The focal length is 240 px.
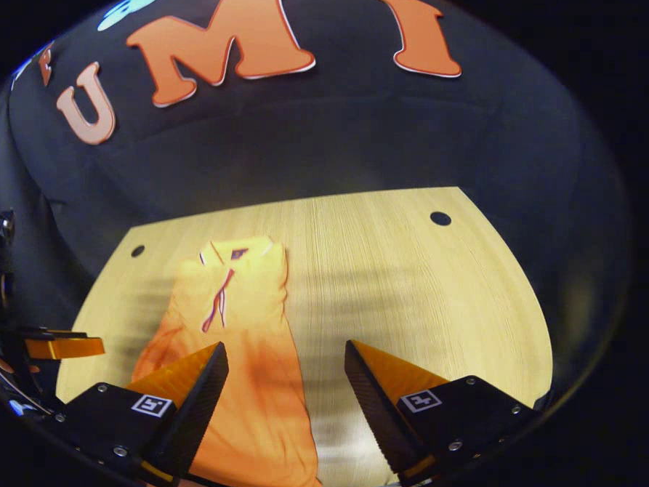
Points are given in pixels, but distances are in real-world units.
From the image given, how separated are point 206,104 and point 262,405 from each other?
0.629 meters

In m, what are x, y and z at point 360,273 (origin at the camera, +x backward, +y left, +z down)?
(-0.417, -0.067, 0.061)

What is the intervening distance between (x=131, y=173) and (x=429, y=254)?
80.0cm

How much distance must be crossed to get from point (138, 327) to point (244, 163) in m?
0.494

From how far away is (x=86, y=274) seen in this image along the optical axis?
0.609 metres

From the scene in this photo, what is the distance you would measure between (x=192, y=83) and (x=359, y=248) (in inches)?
20.81

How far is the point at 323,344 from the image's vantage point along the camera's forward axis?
1.043ft

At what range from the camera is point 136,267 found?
487 millimetres

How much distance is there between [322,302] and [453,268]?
0.259 m

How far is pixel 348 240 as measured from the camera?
48.8 centimetres

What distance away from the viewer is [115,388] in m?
0.049

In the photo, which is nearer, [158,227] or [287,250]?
[287,250]

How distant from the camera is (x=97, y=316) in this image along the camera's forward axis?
35.1 cm

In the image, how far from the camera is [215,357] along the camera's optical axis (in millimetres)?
114

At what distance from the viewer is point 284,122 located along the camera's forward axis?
43.5 cm

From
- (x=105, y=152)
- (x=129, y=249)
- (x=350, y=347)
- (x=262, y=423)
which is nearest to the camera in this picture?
(x=350, y=347)

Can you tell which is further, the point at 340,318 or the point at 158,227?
the point at 158,227

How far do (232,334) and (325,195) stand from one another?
0.453 metres

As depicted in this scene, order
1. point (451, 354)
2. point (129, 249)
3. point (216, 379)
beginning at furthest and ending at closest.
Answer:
point (129, 249)
point (451, 354)
point (216, 379)

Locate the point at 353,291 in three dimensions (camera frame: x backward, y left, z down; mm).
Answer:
(-390, -52, 91)

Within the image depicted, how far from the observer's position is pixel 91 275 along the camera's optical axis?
638 mm

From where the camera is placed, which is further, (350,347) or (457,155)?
(457,155)

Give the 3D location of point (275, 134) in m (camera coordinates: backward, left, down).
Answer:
(-0.457, 0.098, -0.274)
